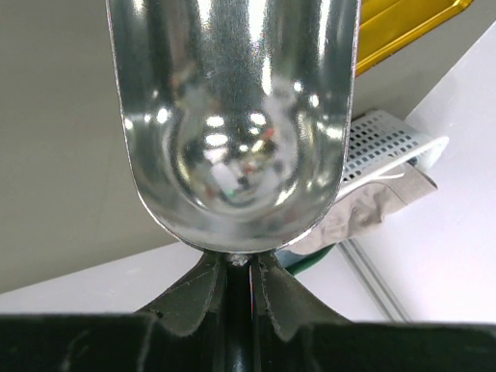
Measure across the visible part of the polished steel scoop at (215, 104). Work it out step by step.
Physical size: about 6.1 cm
Edge pixels: (120, 104), (350, 104)
Size in the image = 350 - 120 = 230 px
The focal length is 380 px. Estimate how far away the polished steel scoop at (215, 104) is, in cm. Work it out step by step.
Distance = focal length * physical size / size in the image = 380 * 6.1 / 230 = 10.1 cm
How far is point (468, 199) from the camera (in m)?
0.615
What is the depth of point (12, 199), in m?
0.342
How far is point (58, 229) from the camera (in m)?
0.419
